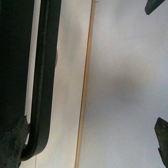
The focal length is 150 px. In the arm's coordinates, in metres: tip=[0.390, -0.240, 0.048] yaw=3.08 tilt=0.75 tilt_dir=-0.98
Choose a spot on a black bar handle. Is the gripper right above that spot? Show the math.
Black bar handle: at (44, 76)
Spot straight below the gripper: (128, 111)
Offset right in the image ~ -0.019 m
Offset up in the image ~ 0.027 m
Image right, in the arm's axes = (cos(yaw), sin(yaw)) = (cos(3.08), sin(3.08)) = (-0.998, 0.062)
Image up, in the arm's axes = (-sin(yaw), cos(yaw)) = (-0.062, -0.998)
Move = offset right * image right + offset up * image up = -0.019 * (-0.998, 0.062) + 0.027 * (-0.062, -0.998) = (0.017, -0.028) m
Target = tip + move = (0.390, -0.240) + (0.017, -0.028) = (0.407, -0.268) m
Length of the move = sqrt(0.017**2 + (-0.028)**2) = 0.033 m
Lined up (within 0.02 m)? 0.033 >= 0.02, so no
